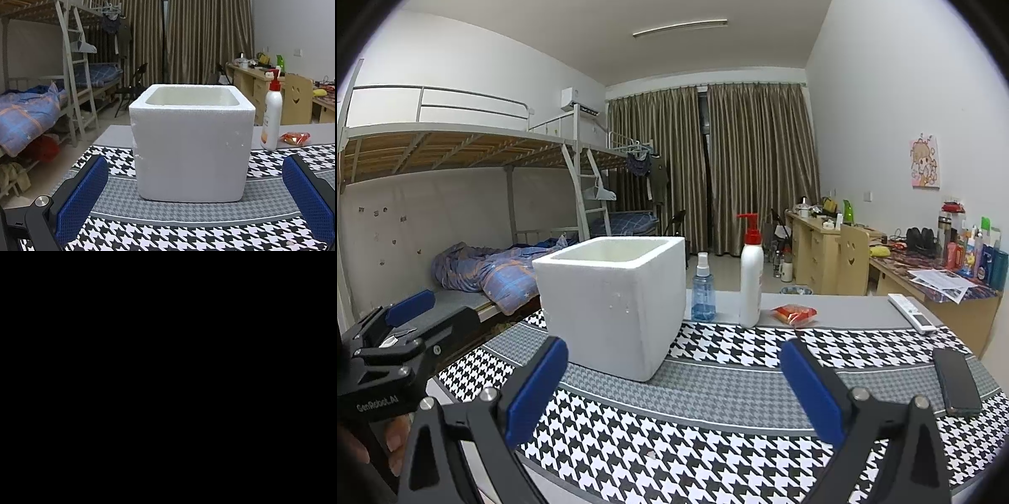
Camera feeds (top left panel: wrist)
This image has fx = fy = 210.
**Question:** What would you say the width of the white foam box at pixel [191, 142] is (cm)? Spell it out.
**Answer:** seventeen centimetres

